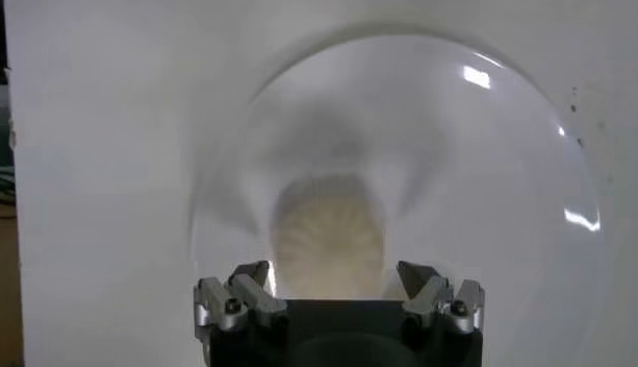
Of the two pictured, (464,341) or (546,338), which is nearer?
(464,341)

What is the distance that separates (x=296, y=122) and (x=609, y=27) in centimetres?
28.2

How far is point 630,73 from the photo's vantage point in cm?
29.3

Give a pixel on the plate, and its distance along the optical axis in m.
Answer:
(481,181), 0.273 m

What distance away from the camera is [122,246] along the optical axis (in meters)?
0.25

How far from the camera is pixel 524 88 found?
26.6cm

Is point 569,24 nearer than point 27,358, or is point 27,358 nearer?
point 27,358

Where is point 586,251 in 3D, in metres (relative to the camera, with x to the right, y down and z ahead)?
(0.222, 0.057, 0.280)

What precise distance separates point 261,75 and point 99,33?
121 mm

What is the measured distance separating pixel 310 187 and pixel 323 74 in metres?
0.08

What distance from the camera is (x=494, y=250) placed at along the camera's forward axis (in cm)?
27.4

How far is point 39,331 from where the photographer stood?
242 mm

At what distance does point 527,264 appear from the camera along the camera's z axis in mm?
276

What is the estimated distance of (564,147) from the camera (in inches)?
10.59

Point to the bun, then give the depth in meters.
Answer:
(327, 239), 0.258 meters

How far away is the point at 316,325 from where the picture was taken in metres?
0.14

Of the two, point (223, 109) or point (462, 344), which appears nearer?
point (462, 344)

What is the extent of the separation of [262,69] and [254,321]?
0.607 feet

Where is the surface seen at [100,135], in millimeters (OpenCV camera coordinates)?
(-160, -35, 247)
